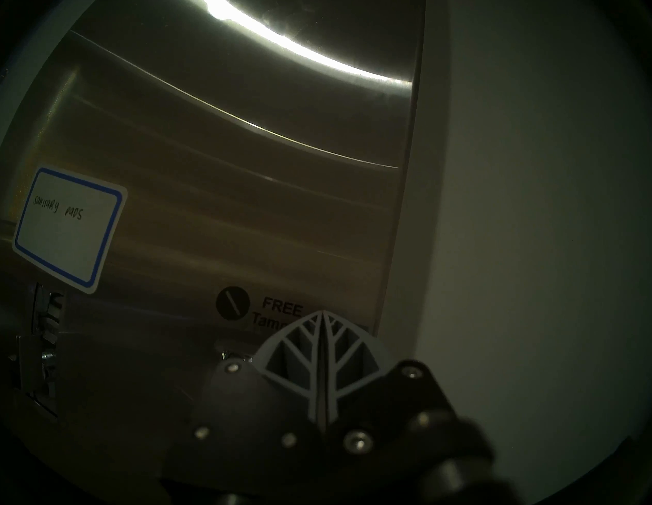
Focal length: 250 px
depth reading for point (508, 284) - 195 millimeters
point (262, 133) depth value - 138 millimeters
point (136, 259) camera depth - 112 millimeters
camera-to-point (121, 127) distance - 118 millimeters
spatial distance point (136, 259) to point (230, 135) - 82 millimeters
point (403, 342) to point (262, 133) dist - 169 millimeters
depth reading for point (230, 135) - 133 millimeters
